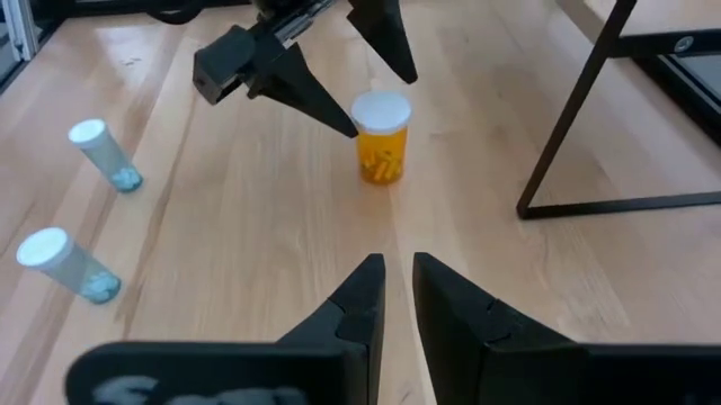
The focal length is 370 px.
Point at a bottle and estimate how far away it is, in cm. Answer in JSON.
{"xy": [51, 253], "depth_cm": 20.9}
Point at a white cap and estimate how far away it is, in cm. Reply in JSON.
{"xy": [381, 110], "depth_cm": 27.0}
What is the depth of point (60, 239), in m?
0.215
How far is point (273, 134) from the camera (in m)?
0.356
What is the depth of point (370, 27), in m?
0.281
